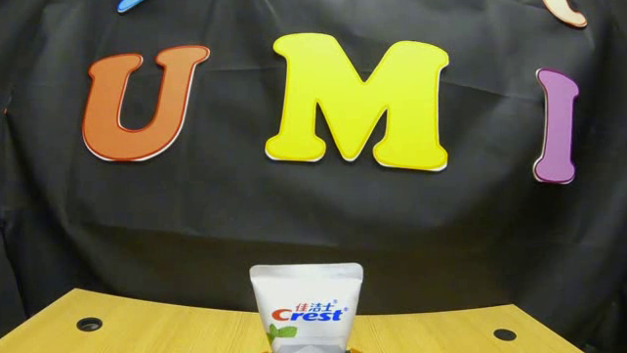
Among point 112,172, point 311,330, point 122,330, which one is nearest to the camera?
point 311,330

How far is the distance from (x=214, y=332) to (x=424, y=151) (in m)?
0.534

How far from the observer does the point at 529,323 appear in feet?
1.580

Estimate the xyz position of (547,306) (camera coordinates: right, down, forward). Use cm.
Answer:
(60.2, 33.8, 56.2)

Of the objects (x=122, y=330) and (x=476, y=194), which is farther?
(x=476, y=194)

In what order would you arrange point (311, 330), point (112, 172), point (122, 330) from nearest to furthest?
point (311, 330) → point (122, 330) → point (112, 172)

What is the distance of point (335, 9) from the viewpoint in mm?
585

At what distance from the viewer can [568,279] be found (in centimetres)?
54.4

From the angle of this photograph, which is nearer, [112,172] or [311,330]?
[311,330]

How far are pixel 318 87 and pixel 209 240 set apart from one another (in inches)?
15.05

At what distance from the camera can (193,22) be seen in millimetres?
576

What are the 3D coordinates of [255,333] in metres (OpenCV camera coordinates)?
(-0.099, 0.295, 0.454)

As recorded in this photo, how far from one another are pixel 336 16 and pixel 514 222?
24.41 inches

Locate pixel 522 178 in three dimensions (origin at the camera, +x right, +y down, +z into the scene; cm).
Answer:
(44.9, -1.6, 56.7)

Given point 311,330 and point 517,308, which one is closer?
point 311,330

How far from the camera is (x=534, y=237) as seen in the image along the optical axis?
1.897 ft

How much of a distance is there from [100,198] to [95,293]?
22.9 centimetres

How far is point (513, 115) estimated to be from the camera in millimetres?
581

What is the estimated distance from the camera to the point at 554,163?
56.3 centimetres

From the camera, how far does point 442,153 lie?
57.0cm

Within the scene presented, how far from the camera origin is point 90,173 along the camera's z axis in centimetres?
53.5

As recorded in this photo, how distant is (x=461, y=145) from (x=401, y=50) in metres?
0.252

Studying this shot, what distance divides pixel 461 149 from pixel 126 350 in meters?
0.723
